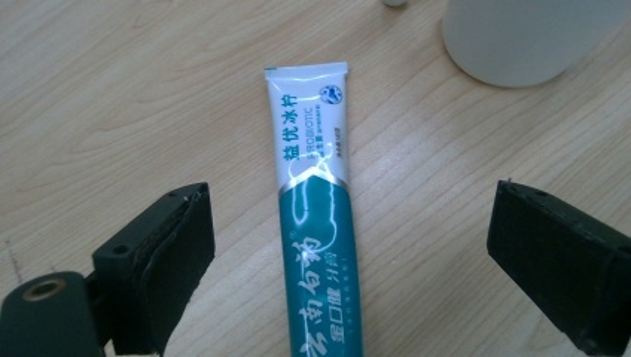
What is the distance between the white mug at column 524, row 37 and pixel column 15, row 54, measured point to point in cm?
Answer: 31 cm
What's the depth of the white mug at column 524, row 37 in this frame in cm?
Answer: 13 cm
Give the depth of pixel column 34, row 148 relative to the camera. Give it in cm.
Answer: 21 cm
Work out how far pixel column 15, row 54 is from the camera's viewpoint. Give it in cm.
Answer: 23 cm
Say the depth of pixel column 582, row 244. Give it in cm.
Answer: 7 cm
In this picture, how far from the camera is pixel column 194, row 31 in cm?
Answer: 21 cm
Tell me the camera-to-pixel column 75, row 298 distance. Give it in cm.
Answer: 6 cm
